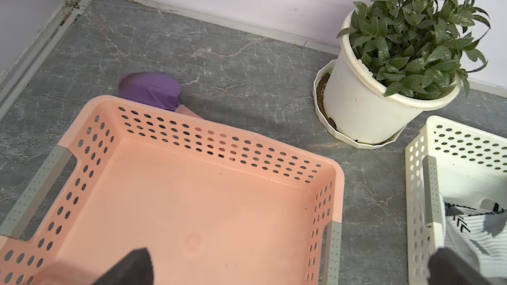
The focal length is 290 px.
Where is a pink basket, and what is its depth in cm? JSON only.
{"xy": [204, 125], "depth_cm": 33.4}
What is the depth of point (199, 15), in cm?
53.4
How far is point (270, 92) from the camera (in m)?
0.47
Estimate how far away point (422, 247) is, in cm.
34.7
